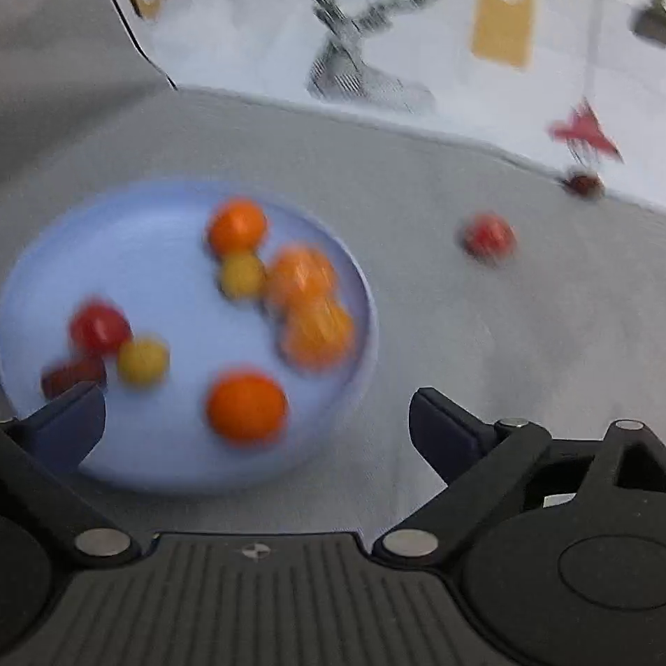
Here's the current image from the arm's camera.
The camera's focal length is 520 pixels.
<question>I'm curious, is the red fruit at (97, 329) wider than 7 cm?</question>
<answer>Nope</answer>
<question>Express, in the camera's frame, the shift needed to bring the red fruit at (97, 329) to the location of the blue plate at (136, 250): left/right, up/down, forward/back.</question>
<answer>Right 0.6 cm; up 4.1 cm; forward 6.0 cm</answer>
